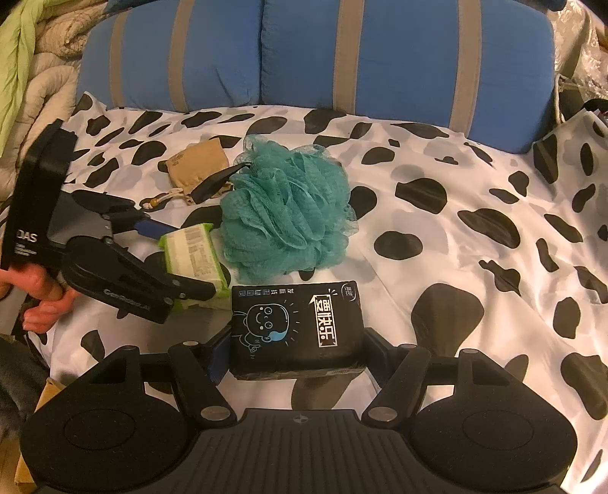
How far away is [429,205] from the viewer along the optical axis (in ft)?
1.050

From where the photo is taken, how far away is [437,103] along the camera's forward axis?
15.79 inches

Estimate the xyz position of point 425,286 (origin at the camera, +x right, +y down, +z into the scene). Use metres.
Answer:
(0.112, 0.020, 0.237)

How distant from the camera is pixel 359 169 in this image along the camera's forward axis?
1.249ft

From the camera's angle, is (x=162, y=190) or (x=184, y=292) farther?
(x=162, y=190)

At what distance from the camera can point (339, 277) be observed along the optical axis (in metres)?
0.267

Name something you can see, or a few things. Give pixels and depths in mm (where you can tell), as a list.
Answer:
- teal mesh bath pouf [288, 212]
- black tissue pack [300, 327]: 126 mm
- tan drawstring pouch [197, 164]: 383 mm

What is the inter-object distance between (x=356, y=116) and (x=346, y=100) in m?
0.038

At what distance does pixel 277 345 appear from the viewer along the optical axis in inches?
4.77

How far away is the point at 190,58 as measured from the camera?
471 mm

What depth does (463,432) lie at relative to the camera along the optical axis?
0.046 m

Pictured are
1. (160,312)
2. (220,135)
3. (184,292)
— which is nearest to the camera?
(160,312)

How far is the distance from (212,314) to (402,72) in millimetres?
479

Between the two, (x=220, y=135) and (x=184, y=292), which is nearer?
(x=184, y=292)

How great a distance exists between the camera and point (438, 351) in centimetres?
20.7

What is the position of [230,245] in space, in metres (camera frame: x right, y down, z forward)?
(-0.062, -0.016, 0.249)

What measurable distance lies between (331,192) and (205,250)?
12.7 centimetres

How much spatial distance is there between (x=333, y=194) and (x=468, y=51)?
1.356 feet
